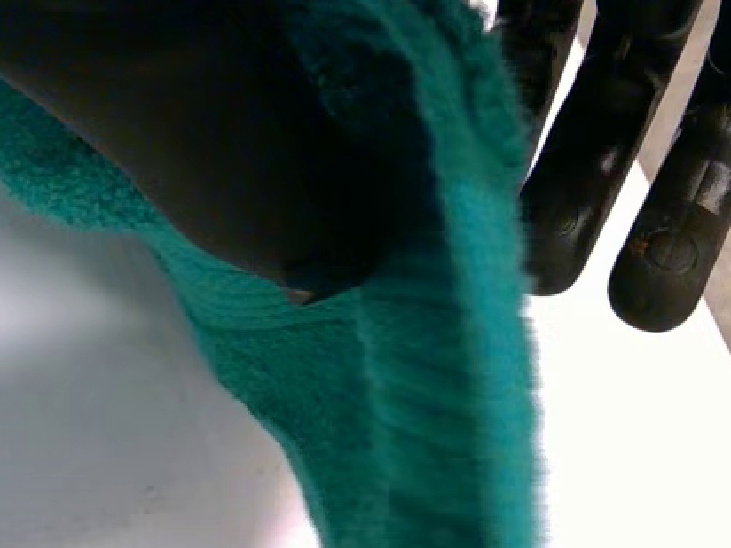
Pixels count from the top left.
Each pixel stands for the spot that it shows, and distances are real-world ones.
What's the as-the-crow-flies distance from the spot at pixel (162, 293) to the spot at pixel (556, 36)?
It's about 6.5 inches.
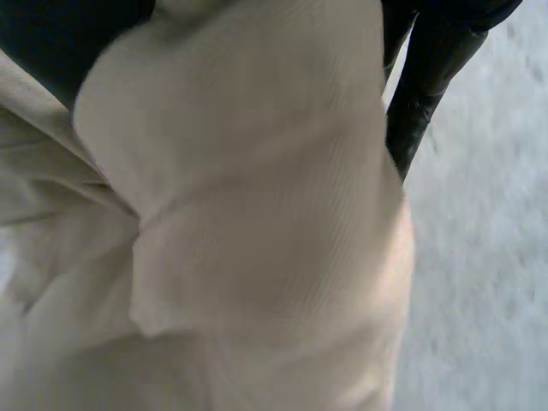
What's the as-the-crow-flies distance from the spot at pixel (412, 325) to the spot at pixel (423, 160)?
It's about 8.8 inches.
